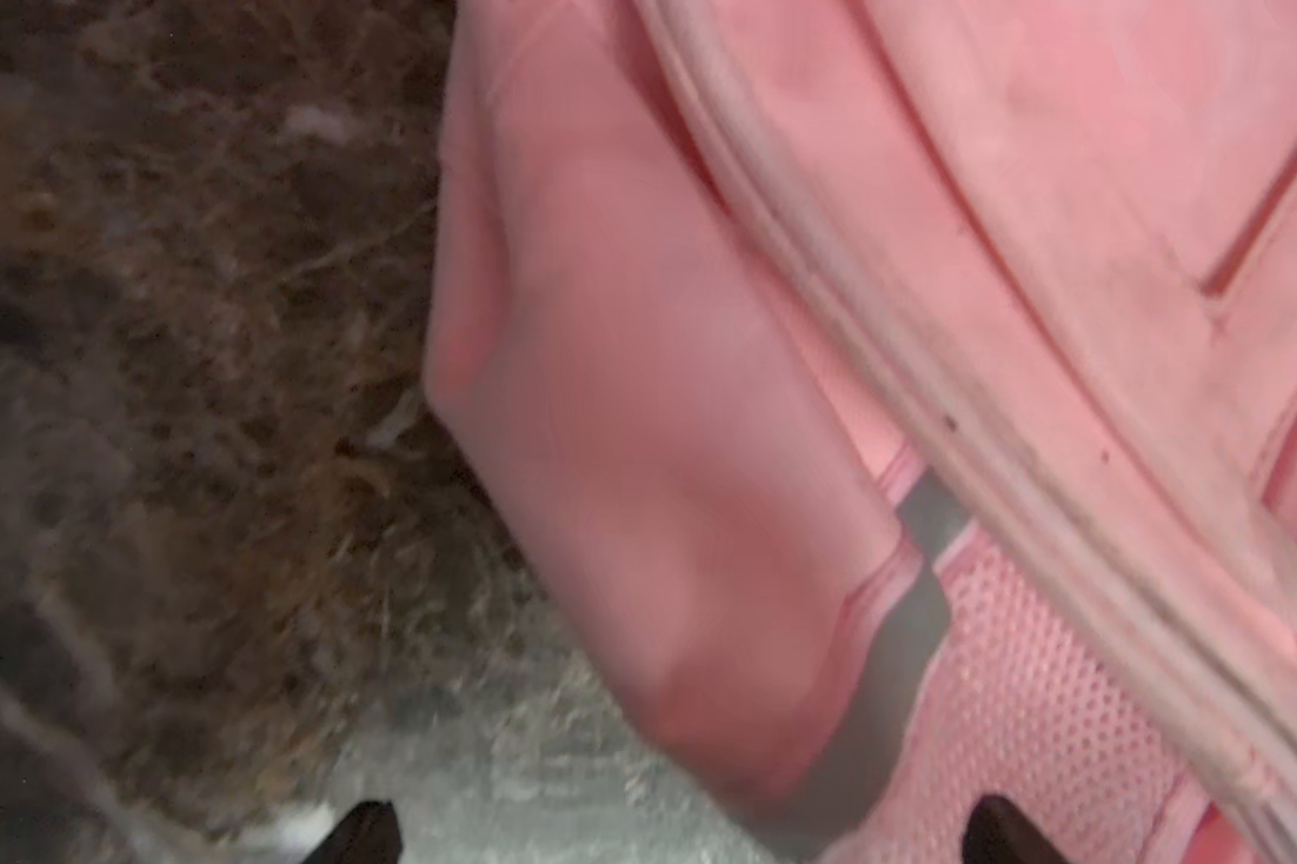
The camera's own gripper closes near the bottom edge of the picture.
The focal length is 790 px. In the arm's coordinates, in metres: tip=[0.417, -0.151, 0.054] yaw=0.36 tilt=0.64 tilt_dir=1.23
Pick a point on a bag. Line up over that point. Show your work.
Bag: at (1124, 370)
Spot straight below the gripper: (562, 724)
Error right in the picture ≈ 0.056 m
Error up in the picture ≈ 0.053 m
Picture right, in the arm's axes = (cos(yaw), sin(yaw)) = (cos(0.36), sin(0.36)) = (0.936, 0.352)
Picture up, in the arm's axes = (-sin(yaw), cos(yaw)) = (-0.352, 0.936)
Move = error right × picture right + error up × picture up = 0.056 × (0.936, 0.352) + 0.053 × (-0.352, 0.936) = (0.034, 0.069) m
Goal = tip + move = (0.417, -0.151) + (0.034, 0.069) = (0.451, -0.082) m
Length of the move = √(0.034² + 0.069²) = 0.077 m
Lined up to begin with (within 0.02 m)? 0.077 ≥ 0.02, so no
